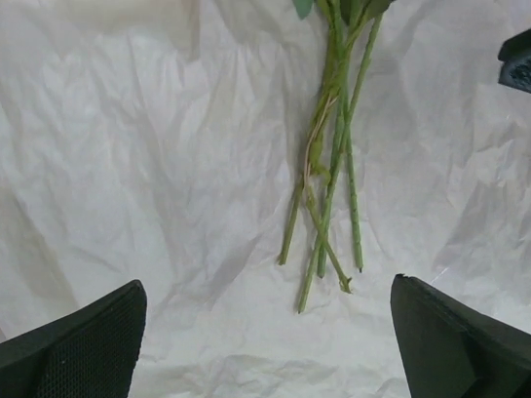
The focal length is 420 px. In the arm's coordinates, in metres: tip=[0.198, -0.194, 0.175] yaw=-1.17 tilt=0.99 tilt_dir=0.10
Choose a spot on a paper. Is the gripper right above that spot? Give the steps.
Paper: at (85, 126)
Spot straight below the gripper: (178, 272)
Offset right in the picture ~ -0.064 m
Offset up in the picture ~ 0.092 m
Picture right, in the arm's axes = (cos(yaw), sin(yaw)) = (cos(-1.17), sin(-1.17)) = (0.390, -0.921)
Picture up, in the arm's axes = (-sin(yaw), cos(yaw)) = (0.921, 0.390)
Move = offset right * picture right + offset up * picture up = -0.064 * (0.390, -0.921) + 0.092 * (0.921, 0.390) = (0.060, 0.095) m
Target = tip + move = (0.198, -0.194) + (0.060, 0.095) = (0.258, -0.099) m
Length of the move = sqrt(0.060**2 + 0.095**2) = 0.112 m
Lined up (within 0.02 m)? 0.112 >= 0.02, so no
